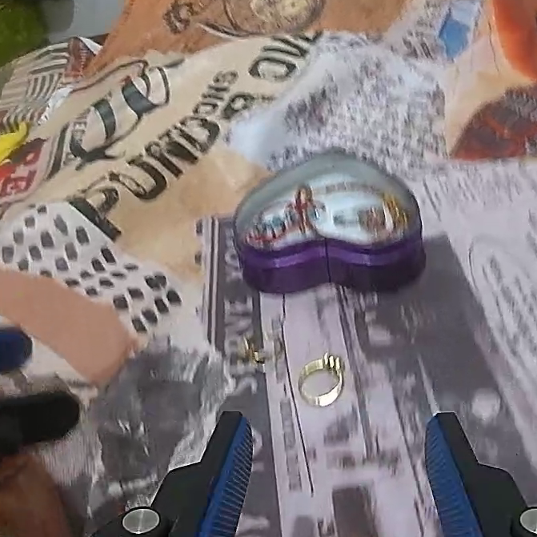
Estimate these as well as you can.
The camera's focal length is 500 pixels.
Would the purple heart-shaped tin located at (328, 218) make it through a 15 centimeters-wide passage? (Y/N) Y
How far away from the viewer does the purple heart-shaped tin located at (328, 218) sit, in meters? 0.274
